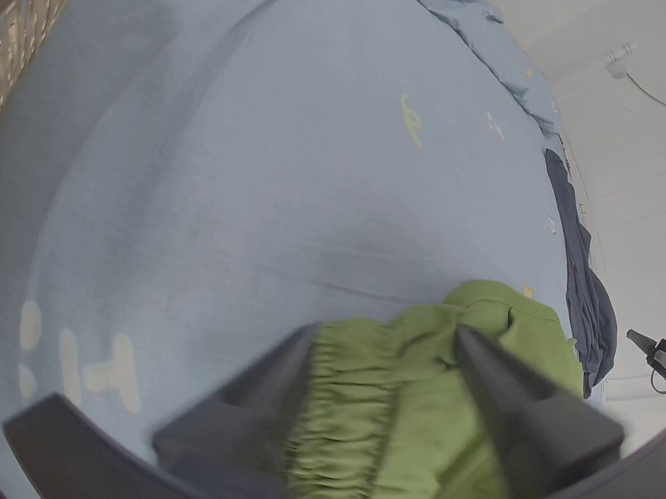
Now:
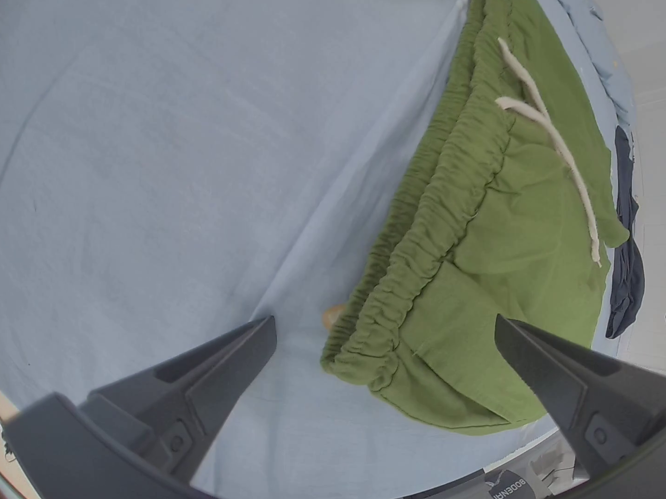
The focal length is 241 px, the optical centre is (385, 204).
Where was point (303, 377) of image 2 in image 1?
out of view
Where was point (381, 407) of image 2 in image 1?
out of view
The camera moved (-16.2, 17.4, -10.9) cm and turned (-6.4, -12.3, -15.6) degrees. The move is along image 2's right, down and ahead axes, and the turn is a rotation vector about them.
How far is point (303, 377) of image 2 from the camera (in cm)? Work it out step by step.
In image 1: out of view, so can't triangulate
Estimated depth ≈ 9.2 cm
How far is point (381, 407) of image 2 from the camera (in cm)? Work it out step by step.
In image 1: out of view, so can't triangulate
Estimated depth ≈ 11.0 cm
